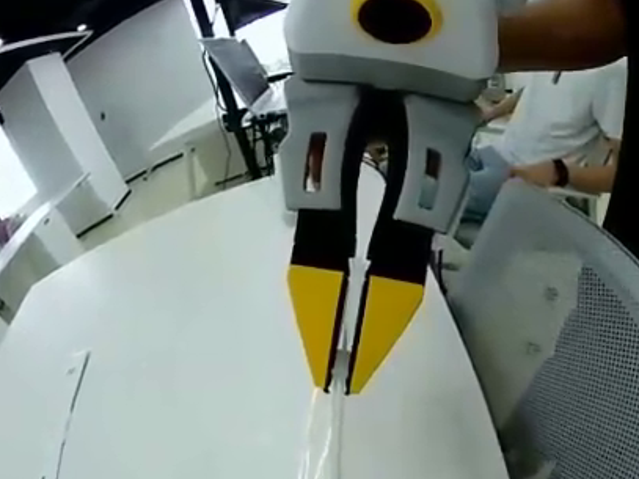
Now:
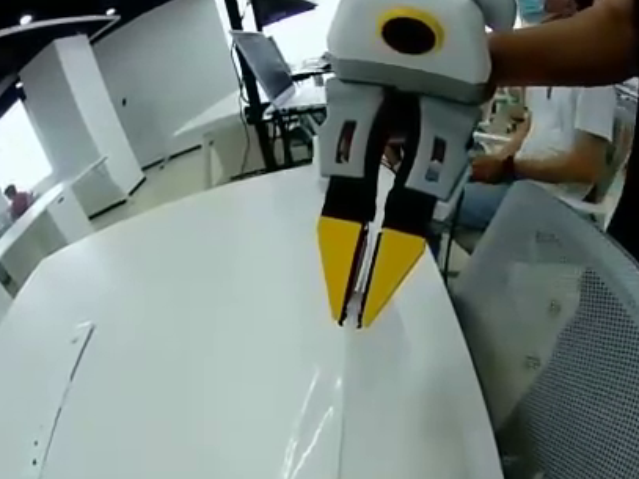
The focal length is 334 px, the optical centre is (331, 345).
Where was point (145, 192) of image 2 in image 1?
[130, 205]
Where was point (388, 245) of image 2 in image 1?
moved
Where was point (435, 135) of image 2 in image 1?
[427, 146]
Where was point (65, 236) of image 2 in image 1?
[54, 258]
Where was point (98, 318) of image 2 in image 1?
[92, 345]
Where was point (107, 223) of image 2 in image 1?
[95, 243]
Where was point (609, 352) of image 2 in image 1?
[610, 350]
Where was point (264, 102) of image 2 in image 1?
[241, 108]
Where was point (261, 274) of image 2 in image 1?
[252, 288]
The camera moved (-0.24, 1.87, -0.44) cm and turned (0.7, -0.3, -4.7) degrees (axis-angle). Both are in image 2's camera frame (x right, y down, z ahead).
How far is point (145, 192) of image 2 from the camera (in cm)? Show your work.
Match in image 1: (130, 205)
Lens distortion: too large to triangulate
Estimated depth ≈ 314.3 cm
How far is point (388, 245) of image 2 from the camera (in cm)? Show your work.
Match in image 1: it moved, so can't triangulate
Estimated depth ≈ 17.0 cm
